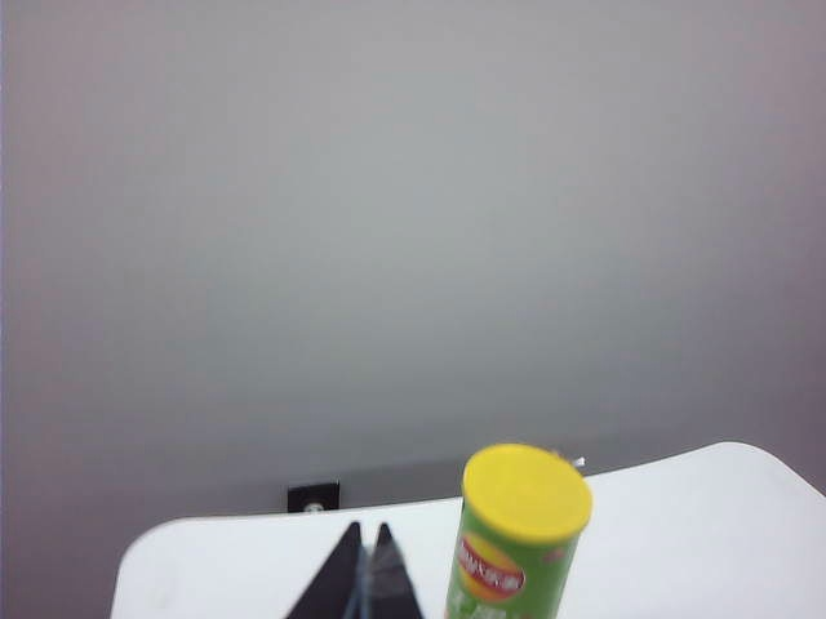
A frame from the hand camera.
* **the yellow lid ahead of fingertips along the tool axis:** 0.172 meters.
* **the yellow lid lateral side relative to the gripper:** Right.
